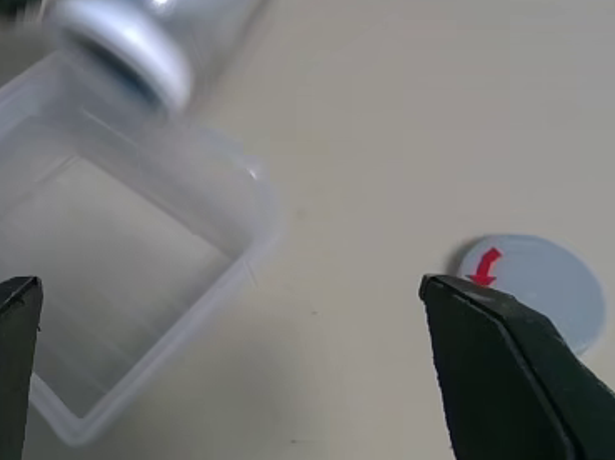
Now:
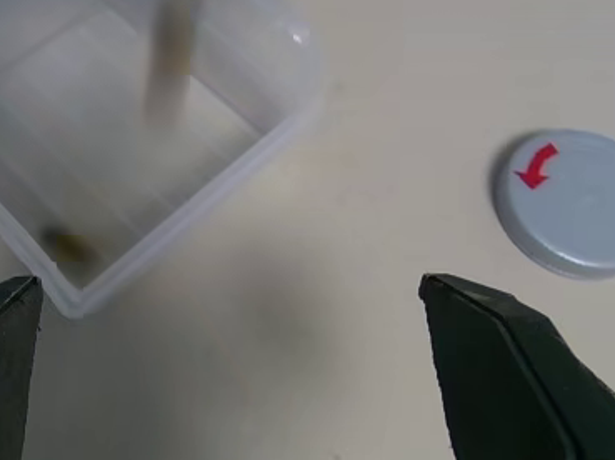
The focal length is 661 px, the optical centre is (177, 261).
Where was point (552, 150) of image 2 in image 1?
[496, 253]
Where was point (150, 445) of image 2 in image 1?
out of view
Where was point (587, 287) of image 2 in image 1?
hidden
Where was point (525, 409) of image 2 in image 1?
on the gripper
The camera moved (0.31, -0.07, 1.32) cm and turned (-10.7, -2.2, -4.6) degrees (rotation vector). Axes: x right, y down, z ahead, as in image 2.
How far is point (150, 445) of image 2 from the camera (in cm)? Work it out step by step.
Match in image 1: out of view, so can't triangulate
Depth ≈ 16.1 cm
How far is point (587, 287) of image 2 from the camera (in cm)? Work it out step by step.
Match in image 1: hidden, so can't triangulate
Depth ≈ 17.2 cm
